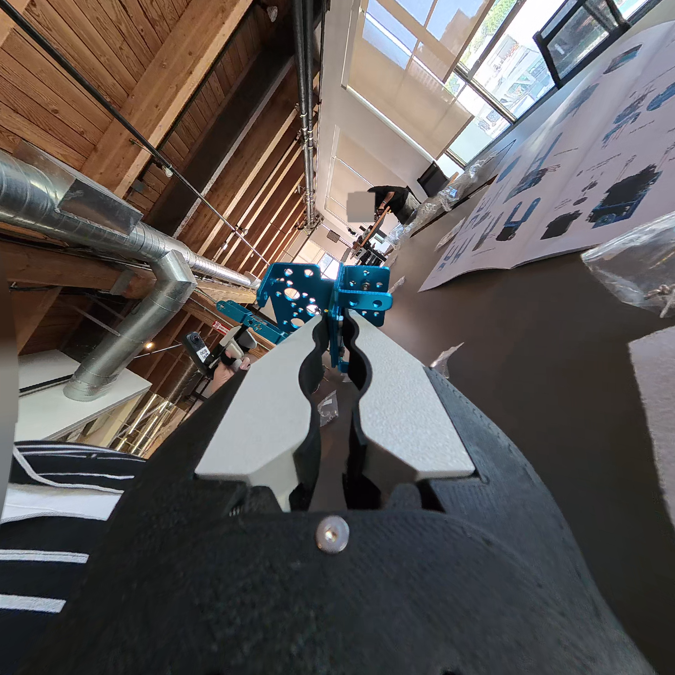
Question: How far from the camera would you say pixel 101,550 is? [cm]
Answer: About 5.4 cm.

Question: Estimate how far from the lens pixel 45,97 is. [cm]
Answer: About 191.8 cm.

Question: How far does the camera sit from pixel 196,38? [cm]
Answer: About 241.1 cm.

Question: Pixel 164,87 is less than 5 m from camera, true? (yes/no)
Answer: Yes.

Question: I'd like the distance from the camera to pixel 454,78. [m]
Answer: About 3.649 m.

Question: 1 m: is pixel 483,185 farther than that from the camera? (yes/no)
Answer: No.

